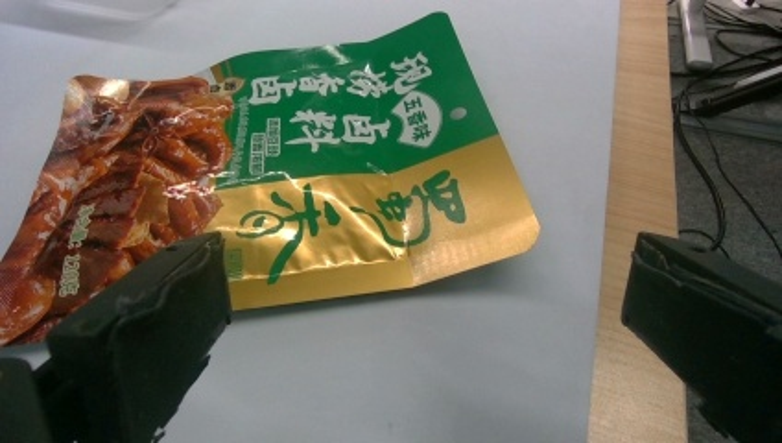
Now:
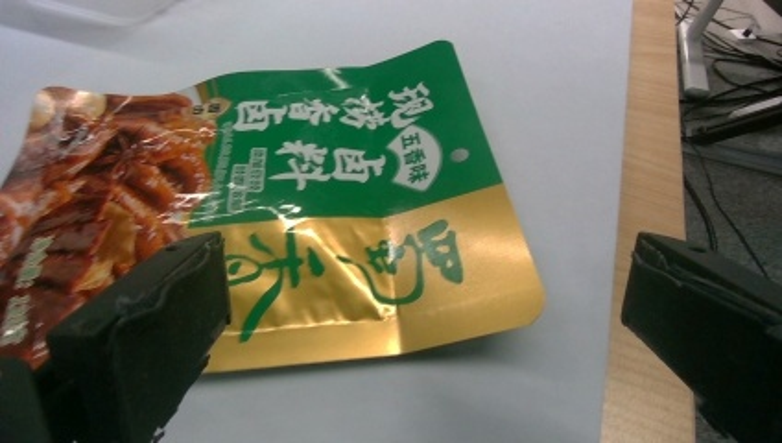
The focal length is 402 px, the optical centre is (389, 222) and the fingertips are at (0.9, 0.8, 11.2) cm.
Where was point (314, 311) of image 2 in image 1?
[332, 254]
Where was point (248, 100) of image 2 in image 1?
[260, 77]
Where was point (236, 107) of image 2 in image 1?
[250, 84]
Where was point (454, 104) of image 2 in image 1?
[451, 69]
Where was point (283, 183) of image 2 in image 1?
[298, 147]
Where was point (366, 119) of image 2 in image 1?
[370, 88]
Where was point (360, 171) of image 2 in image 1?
[368, 134]
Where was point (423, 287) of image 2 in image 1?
[430, 229]
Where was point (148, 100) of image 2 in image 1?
[167, 84]
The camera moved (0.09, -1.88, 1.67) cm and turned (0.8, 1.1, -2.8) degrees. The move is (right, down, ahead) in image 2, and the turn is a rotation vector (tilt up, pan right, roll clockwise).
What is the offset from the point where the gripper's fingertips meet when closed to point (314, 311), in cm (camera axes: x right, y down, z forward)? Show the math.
Same point in image 1: (332, 254)
Lens distortion: small
Corrected for the turn = (332, 254) rotated by (-0.8, -1.1, 2.8) degrees = (322, 257)
Disparity in y = 257 - 311 = -54 px
Pixels from centre = 257 - 222 = 35 px
Depth = (focal length * move down - pixels from centre * move ahead) / disparity = (402 * (-1.88) - 35 * 1.67) / (-54) = (-755.76 - 58.45) / (-54) = -814.21 / (-54) = 15.1 cm
Right of the camera = (x - centre x) * depth / focal length = (314 - 389) * 15.1 / 402 = -2.8 cm
Down from the camera = (y - centre y) * depth / focal length = (311 - 222) * 15.1 / 402 = 3.3 cm
Offset = (right, down, depth) - fingertips = (-2.8, 3.3, 15.1) - (0.9, 0.8, 11.2) = (-3.7, 2.5, 3.9) cm
Between the fingers? no
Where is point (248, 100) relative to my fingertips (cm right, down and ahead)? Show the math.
Same point in image 1: (260, 77)
Lens distortion: small
Corrected for the turn = (260, 77) rotated by (-0.8, -1.1, 2.8) degrees = (259, 76)
Disparity in y = 76 - 100 = -24 px
Pixels from centre = 76 - 222 = -146 px
Depth = (focal length * move down - pixels from centre * move ahead) / disparity = (402 * (-1.88) - (-146) * 1.67) / (-24) = (-755.76 - (-243.82)) / (-24) = -511.94 / (-24) = 21.3 cm
Right of the camera = (x - centre x) * depth / focal length = (248 - 389) * 21.3 / 402 = -7.5 cm
Down from the camera = (y - centre y) * depth / focal length = (100 - 222) * 21.3 / 402 = -6.5 cm
Offset = (right, down, depth) - fingertips = (-7.5, -6.5, 21.3) - (0.9, 0.8, 11.2) = (-8.4, -7.3, 10.1) cm
Between the fingers? no
